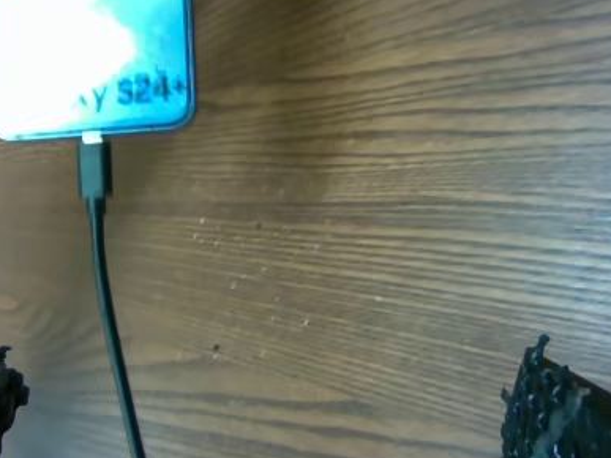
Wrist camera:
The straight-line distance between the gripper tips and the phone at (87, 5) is 6in.
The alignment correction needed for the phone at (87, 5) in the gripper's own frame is 2in to the left and 2in up.
